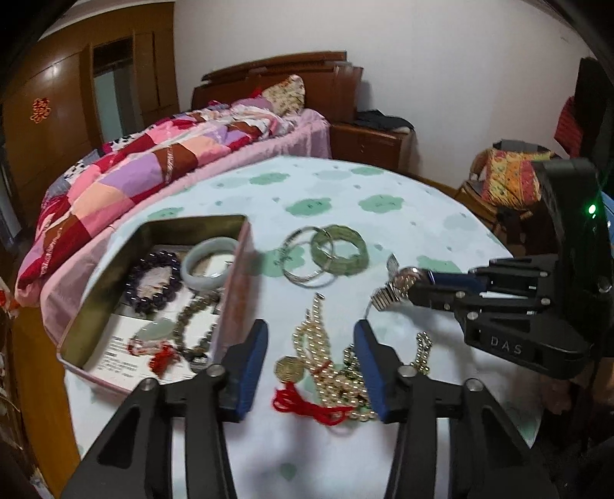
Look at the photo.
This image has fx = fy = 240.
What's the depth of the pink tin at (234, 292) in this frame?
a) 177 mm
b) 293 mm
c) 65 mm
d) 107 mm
a
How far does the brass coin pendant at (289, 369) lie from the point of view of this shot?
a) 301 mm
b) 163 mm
b
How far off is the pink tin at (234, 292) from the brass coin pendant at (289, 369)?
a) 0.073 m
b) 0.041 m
a
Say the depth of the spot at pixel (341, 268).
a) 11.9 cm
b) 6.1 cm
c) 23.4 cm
c
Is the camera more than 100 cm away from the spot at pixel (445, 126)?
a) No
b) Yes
b
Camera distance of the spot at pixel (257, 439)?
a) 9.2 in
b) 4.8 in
b
